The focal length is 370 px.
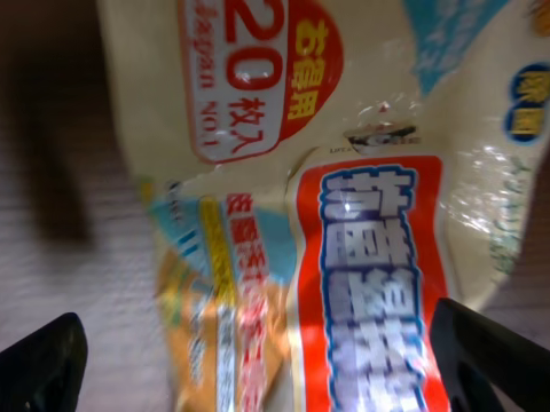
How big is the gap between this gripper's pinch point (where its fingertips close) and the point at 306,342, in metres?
0.033

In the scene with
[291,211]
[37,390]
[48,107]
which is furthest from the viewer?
[291,211]

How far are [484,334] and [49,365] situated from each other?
0.089 m

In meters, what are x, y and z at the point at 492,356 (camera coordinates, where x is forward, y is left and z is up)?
(0.073, -0.041, -0.028)

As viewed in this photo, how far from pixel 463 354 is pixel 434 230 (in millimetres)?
54

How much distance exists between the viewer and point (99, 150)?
0.100m

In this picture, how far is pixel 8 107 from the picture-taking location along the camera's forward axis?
0.089m

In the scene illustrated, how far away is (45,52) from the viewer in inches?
3.47

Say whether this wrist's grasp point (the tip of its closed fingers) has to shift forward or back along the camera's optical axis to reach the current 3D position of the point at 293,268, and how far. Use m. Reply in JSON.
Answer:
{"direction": "forward", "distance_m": 0.025}

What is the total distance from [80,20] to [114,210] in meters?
0.051

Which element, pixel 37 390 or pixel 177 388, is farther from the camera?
pixel 177 388

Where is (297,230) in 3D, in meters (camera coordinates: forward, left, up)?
(0.118, -0.007, -0.008)

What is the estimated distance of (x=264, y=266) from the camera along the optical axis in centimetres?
11.8

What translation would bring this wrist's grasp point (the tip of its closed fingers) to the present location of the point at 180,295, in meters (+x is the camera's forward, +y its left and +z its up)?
(0.024, 0.023, 0.005)

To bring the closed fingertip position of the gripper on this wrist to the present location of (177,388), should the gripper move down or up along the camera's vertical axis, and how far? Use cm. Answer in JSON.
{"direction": "down", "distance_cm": 3.2}

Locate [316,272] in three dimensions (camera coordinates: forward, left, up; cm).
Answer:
(12.0, -1.3, -2.1)

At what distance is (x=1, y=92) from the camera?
0.087 m

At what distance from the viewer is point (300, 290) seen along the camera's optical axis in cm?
12.0

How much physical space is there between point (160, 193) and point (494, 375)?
91mm

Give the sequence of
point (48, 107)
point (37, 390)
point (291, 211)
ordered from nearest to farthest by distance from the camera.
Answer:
point (37, 390), point (48, 107), point (291, 211)

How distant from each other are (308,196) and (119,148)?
0.189ft

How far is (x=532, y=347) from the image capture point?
71 mm

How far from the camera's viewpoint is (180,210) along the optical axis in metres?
0.111

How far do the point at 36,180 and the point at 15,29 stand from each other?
0.124 ft

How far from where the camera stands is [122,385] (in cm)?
12.6

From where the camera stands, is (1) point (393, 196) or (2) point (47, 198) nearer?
(2) point (47, 198)
